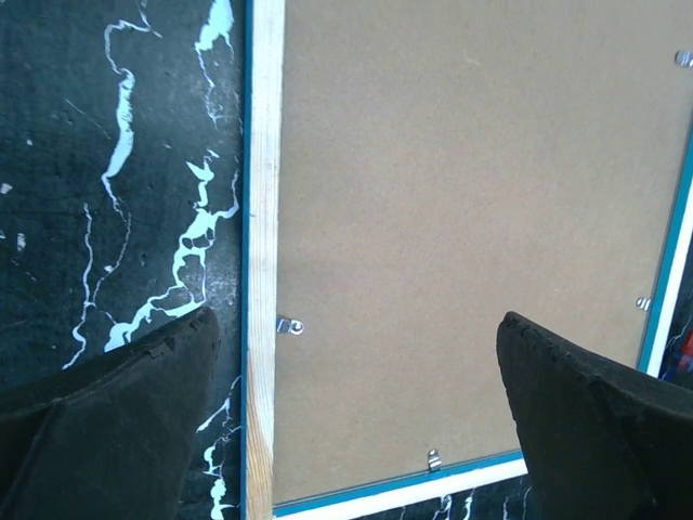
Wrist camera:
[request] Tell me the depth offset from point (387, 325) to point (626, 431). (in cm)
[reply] -20.4
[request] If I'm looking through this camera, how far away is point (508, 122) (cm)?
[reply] 27.6
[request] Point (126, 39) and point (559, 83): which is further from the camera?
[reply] point (559, 83)
